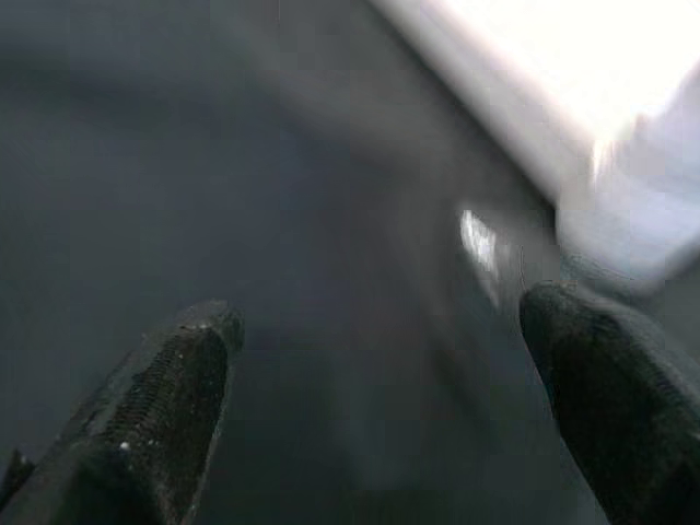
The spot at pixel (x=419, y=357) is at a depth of 15.4 cm.
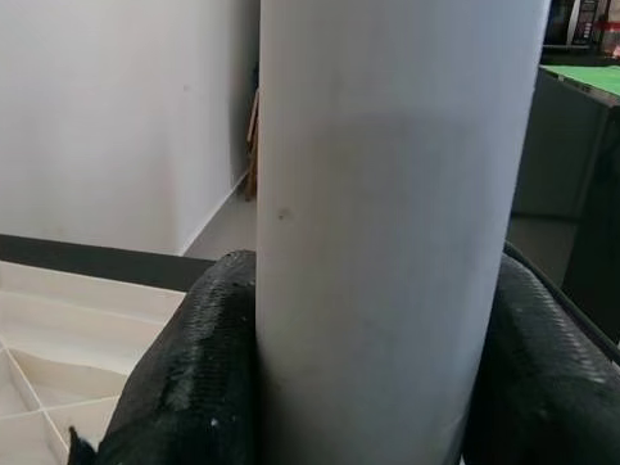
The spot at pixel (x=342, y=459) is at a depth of 6.5 cm.
